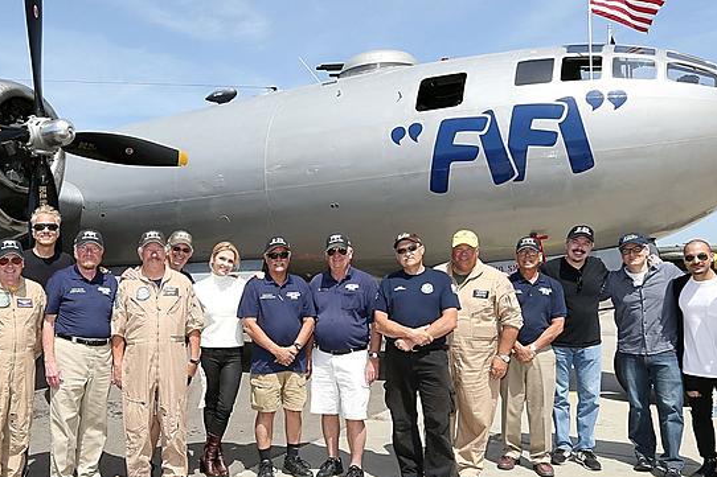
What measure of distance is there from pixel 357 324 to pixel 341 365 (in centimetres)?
33

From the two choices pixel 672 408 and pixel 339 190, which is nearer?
pixel 672 408

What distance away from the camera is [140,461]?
182 inches

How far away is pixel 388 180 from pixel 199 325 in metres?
4.39

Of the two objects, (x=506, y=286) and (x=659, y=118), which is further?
(x=659, y=118)

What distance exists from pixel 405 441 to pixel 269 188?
17.0ft

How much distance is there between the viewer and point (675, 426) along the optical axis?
569 cm

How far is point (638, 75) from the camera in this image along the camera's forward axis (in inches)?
337

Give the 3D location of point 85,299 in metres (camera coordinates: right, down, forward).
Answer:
(-1.91, 0.42, 4.68)

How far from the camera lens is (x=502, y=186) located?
8526 mm

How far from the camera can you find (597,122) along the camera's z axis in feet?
27.4

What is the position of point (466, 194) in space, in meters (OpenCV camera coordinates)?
(1.23, -0.50, 8.66)

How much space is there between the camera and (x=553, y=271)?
253 inches

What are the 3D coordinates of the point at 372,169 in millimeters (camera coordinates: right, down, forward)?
(143, -843, 8979)

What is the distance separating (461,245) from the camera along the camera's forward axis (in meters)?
5.68

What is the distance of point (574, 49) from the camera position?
892cm

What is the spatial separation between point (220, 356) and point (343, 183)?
422cm

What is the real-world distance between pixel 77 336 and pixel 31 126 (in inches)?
177

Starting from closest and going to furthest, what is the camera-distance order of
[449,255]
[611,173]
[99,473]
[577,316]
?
[99,473] < [577,316] < [611,173] < [449,255]

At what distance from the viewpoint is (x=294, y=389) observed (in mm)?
5287

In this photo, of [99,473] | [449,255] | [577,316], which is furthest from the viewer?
[449,255]

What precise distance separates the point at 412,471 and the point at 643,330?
7.24 feet

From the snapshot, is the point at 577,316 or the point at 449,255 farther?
the point at 449,255
